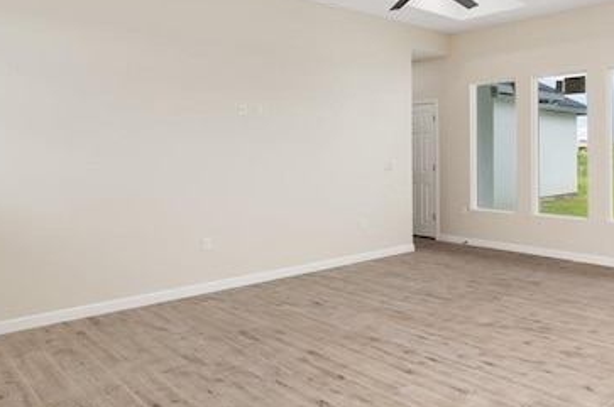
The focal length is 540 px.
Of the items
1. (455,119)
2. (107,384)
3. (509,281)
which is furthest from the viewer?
(455,119)

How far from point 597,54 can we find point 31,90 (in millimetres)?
5689

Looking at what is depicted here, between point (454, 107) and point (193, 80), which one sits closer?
point (193, 80)

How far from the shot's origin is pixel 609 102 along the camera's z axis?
5.69m

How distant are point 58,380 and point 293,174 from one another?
312 centimetres

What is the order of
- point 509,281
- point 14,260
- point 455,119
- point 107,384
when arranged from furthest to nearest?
point 455,119, point 509,281, point 14,260, point 107,384

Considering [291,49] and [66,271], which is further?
[291,49]

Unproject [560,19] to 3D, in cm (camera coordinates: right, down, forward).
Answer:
(311, -226, 603)

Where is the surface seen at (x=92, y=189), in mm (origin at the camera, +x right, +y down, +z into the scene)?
(-1732, -134, 4727)

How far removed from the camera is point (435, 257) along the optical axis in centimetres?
668

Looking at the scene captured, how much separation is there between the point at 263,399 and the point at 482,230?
5.03 meters

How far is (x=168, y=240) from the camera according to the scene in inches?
203

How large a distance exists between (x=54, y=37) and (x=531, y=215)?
5.50m

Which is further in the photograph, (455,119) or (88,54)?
(455,119)

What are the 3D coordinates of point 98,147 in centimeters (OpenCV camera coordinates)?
(-170, -49, 473)

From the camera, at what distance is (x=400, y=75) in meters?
6.85

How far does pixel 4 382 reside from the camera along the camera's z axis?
350cm

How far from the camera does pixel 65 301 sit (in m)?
4.67

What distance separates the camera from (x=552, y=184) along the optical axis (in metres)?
6.63

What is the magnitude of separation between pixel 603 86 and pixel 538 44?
1.03 m

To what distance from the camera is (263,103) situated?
18.6 ft

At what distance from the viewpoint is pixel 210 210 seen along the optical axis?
17.7 ft

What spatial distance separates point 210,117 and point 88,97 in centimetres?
109
